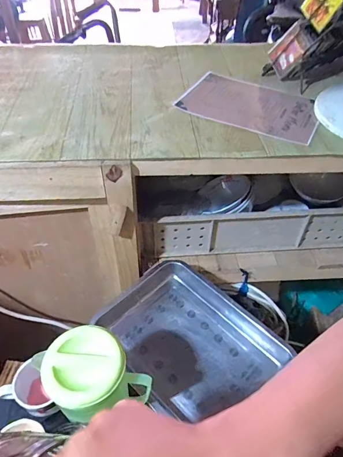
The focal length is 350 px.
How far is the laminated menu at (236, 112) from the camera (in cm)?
78.0
